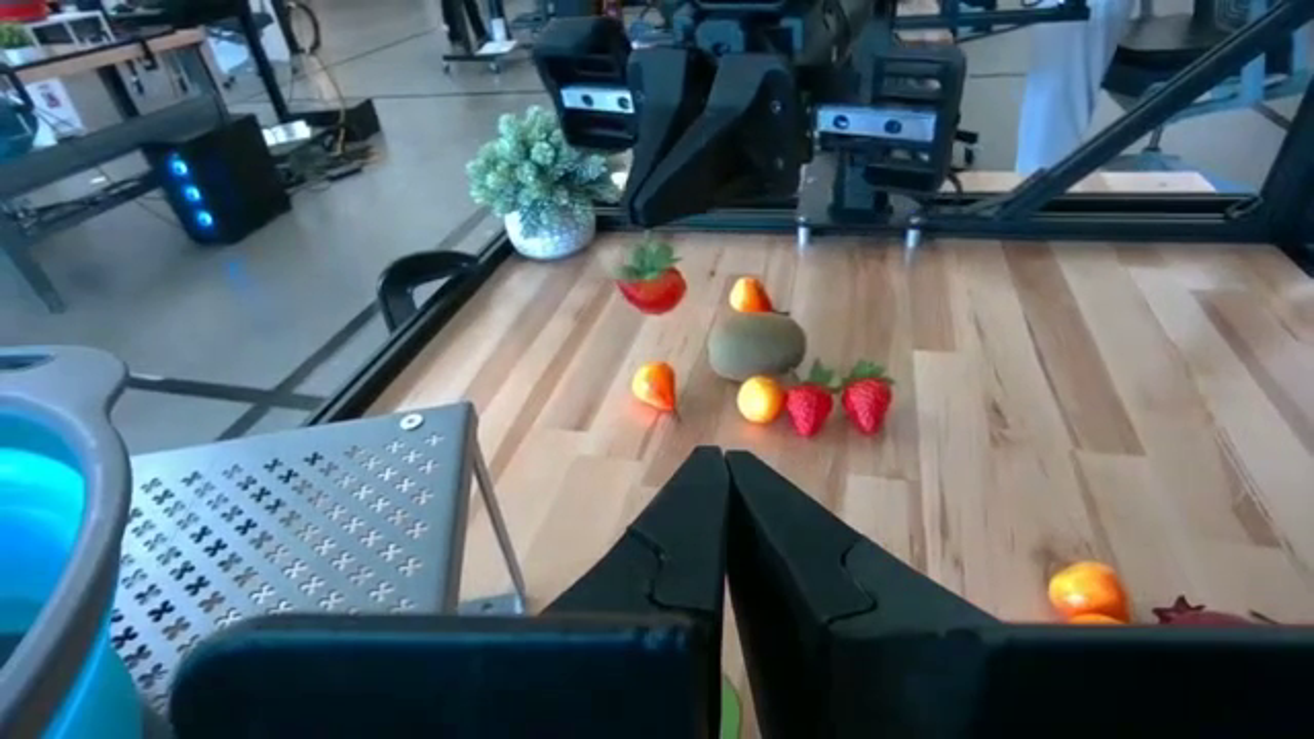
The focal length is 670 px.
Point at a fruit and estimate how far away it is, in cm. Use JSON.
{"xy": [1089, 592], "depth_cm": 31.2}
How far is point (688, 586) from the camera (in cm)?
6.4
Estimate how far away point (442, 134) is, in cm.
450.7
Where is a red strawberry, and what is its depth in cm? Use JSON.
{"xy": [869, 389], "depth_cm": 44.7}
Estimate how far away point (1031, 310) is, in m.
0.554
